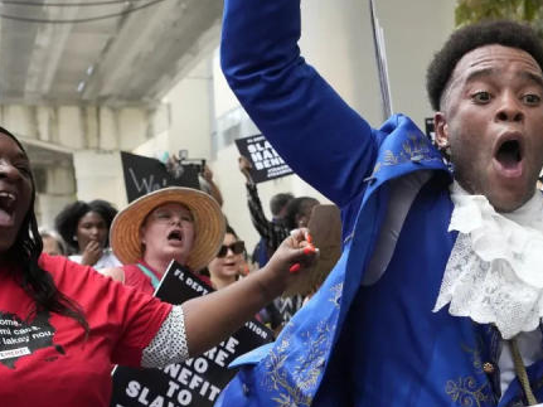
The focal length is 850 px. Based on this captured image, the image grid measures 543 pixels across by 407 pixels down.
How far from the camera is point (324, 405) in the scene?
67.8 inches

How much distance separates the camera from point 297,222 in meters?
5.35

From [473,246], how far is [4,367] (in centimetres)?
109

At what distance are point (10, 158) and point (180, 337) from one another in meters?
0.68

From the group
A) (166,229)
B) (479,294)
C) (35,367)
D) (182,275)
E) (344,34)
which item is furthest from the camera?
(344,34)

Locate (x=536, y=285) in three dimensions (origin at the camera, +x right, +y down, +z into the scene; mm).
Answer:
(494, 152, 1605)

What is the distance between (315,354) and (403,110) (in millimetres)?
6540

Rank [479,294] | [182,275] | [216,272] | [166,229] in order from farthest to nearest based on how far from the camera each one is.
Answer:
[216,272] > [166,229] > [182,275] > [479,294]

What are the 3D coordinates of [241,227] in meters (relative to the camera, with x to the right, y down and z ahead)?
(-0.79, 0.61, 22.19)

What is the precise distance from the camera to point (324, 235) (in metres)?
2.36

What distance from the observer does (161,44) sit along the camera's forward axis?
18.0 metres

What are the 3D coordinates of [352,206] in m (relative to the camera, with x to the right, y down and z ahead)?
(0.16, 0.00, 1.73)

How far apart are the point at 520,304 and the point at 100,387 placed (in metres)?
1.06

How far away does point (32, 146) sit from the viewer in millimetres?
29041

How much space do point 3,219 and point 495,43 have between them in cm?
131

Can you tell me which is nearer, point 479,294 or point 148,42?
point 479,294

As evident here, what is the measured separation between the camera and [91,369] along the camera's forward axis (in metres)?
2.09

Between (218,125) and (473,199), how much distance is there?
26.5 meters

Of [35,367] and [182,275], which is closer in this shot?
[35,367]

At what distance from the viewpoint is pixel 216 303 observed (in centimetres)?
244

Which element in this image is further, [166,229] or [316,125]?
[166,229]

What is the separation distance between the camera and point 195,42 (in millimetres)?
18002

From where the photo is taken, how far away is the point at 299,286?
2462mm
